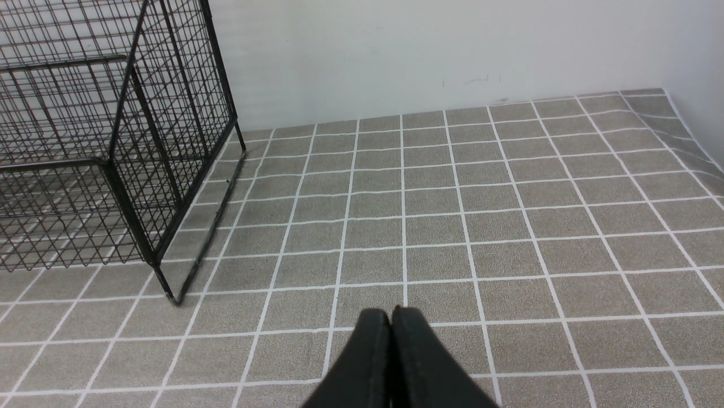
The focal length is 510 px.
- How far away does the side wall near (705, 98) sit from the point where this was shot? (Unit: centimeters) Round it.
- Roughly 60 cm.
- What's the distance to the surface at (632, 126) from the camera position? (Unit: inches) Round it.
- It's 21 in away.
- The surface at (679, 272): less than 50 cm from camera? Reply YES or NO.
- YES
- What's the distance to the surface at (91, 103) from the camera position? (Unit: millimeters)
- Its depth is about 596 mm.
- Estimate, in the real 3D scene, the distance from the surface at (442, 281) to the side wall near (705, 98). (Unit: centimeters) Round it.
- My estimate is 44 cm.
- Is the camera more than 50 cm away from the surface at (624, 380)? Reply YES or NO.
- NO
